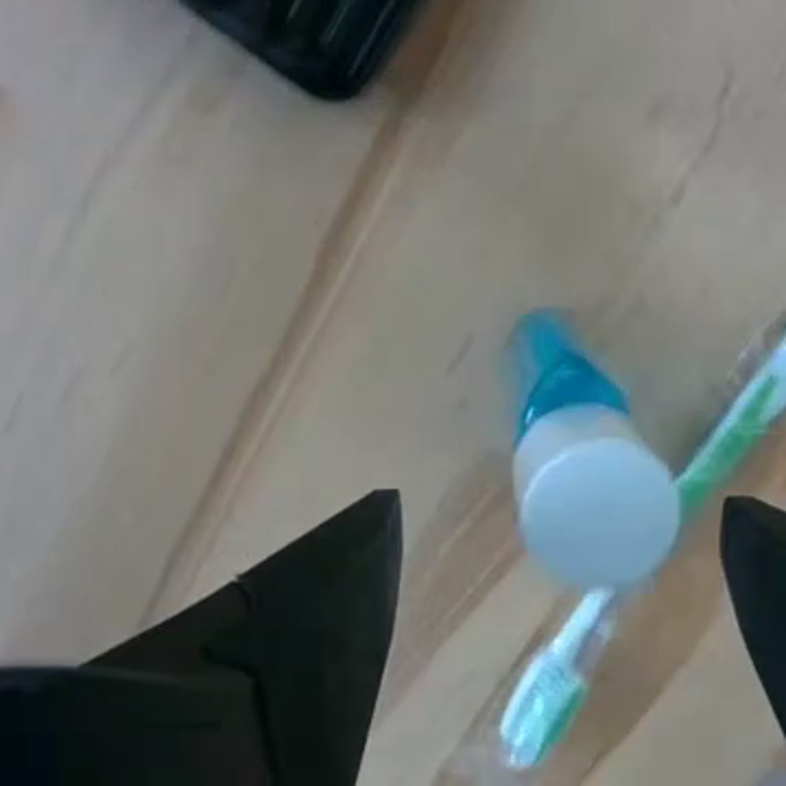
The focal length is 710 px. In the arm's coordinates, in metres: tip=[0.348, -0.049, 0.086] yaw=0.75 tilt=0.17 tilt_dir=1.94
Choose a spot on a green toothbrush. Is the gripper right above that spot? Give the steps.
Green toothbrush: pixel (756, 415)
Where the gripper would land: (564, 523)
Gap right in the image ~ 0.061 m
Gap up in the image ~ 0.001 m
Image right, in the arm's axes = (cos(yaw), sin(yaw)) = (cos(0.75), sin(0.75)) = (0.732, 0.682)
Image up, in the arm's axes = (-sin(yaw), cos(yaw)) = (-0.682, 0.732)
Move = gap right * image right + gap up * image up = 0.061 * (0.732, 0.682) + 0.001 * (-0.682, 0.732) = (0.044, 0.042) m
Goal = tip + move = (0.348, -0.049) + (0.044, 0.042) = (0.392, -0.007) m
Distance to move = sqrt(0.044**2 + 0.042**2) = 0.061 m
Lined up (within 0.02 m)? 0.061 >= 0.02, so no
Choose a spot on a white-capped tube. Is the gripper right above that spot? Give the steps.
White-capped tube: pixel (577, 472)
Where the gripper would land: (564, 523)
Gap right in the image ~ 0.001 m
Gap up in the image ~ 0.010 m
Image right, in the arm's axes = (cos(yaw), sin(yaw)) = (cos(0.75), sin(0.75)) = (0.732, 0.682)
Image up, in the arm's axes = (-sin(yaw), cos(yaw)) = (-0.682, 0.732)
Move = gap right * image right + gap up * image up = 0.001 * (0.732, 0.682) + 0.010 * (-0.682, 0.732) = (-0.006, 0.008) m
Goal = tip + move = (0.348, -0.049) + (-0.006, 0.008) = (0.342, -0.041) m
Distance to move = sqrt((-0.006)**2 + 0.008**2) = 0.010 m
Lined up (within 0.02 m)? 0.010 < 0.02, so yes
